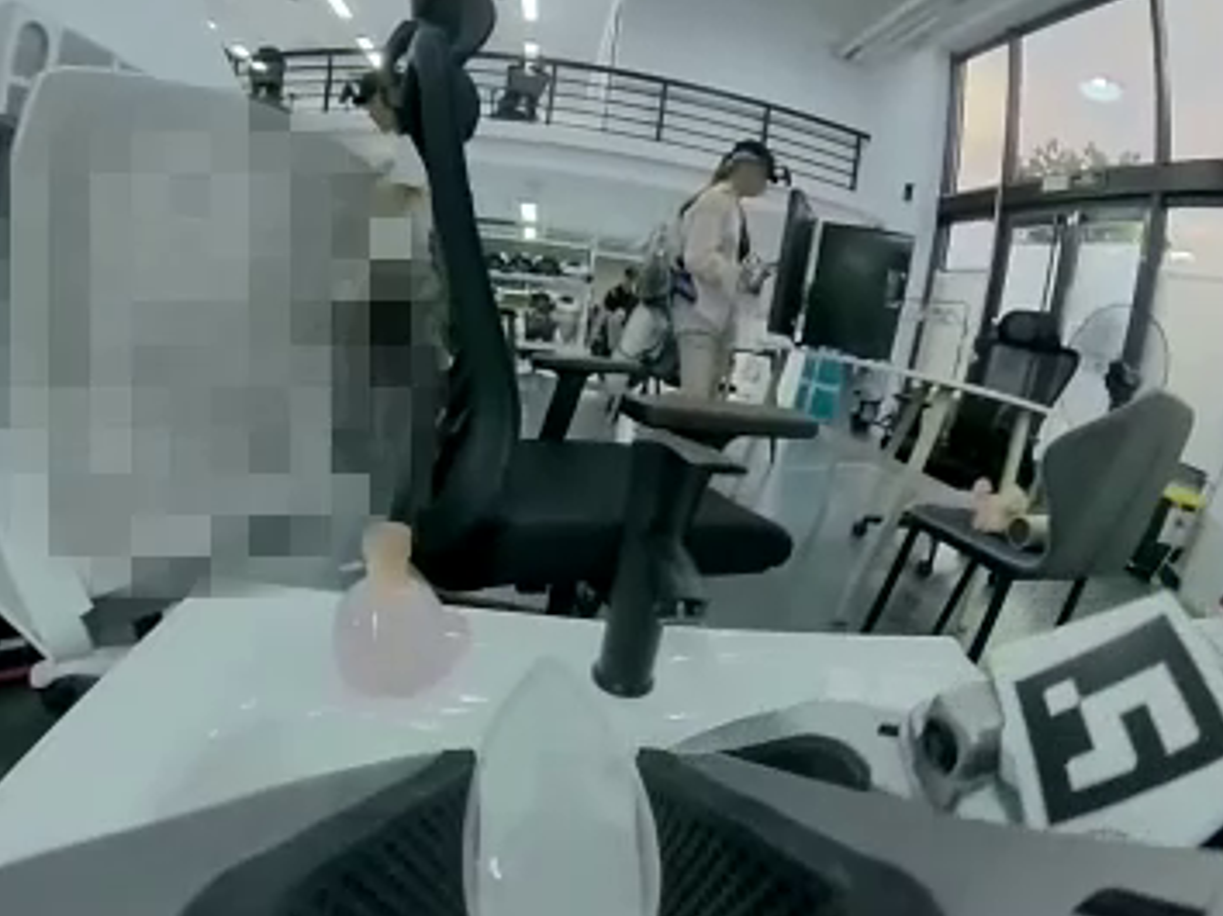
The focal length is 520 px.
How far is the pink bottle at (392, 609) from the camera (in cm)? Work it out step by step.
Physical span ≈ 7.1 cm
Opposite edges: (336, 641), (430, 589)
Apparent span = sqrt((430 - 336)^2 + (641 - 589)^2) = 107 px
Distance from the camera = focal length * physical span / apparent span = 520 * 7.1 / 107 = 34.5 cm
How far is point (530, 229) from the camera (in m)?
5.273
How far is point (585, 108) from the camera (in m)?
4.902
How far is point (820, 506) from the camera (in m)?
2.436
